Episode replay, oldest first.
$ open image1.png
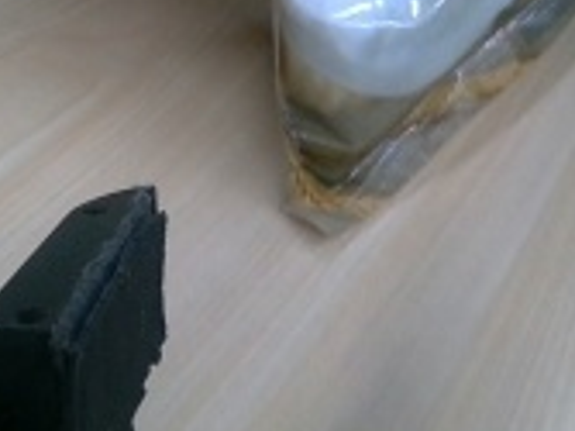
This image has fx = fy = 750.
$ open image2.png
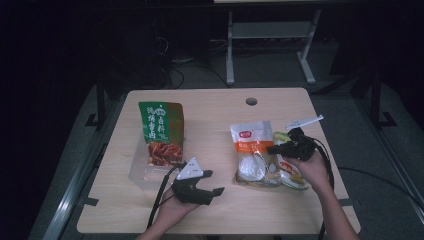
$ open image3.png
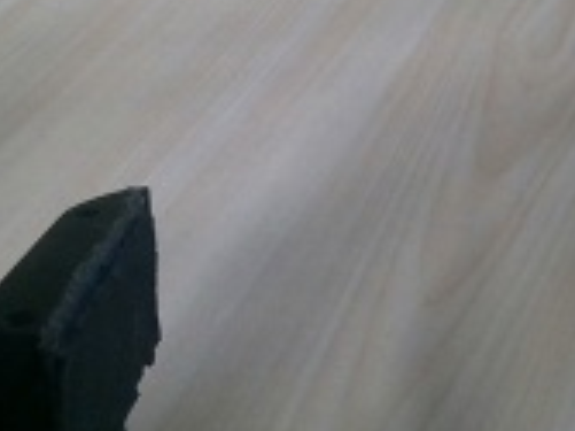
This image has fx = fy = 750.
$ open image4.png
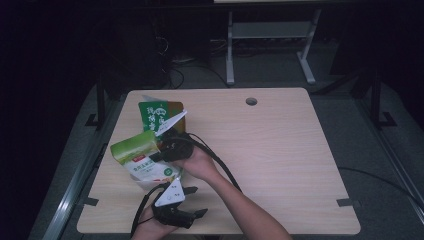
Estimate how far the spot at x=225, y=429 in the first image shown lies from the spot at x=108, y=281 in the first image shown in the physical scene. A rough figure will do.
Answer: Approx. 89 millimeters.
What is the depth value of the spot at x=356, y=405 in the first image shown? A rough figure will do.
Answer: Approx. 167 millimeters.
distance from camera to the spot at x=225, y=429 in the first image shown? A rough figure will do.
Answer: Approx. 161 millimeters.
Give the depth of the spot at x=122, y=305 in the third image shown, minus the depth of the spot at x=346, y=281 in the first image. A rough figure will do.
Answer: -97 millimeters.
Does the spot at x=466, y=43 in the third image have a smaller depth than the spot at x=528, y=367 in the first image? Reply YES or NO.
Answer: NO.
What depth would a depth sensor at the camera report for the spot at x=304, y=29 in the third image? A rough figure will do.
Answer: Approx. 232 millimeters.
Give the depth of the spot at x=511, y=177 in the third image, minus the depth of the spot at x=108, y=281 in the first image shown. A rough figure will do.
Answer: 117 millimeters.
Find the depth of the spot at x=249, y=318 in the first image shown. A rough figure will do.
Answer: Approx. 177 millimeters.
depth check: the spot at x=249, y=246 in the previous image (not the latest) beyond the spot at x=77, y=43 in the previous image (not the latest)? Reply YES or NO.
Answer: NO.
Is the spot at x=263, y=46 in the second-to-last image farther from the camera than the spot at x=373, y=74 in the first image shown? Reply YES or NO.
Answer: YES.
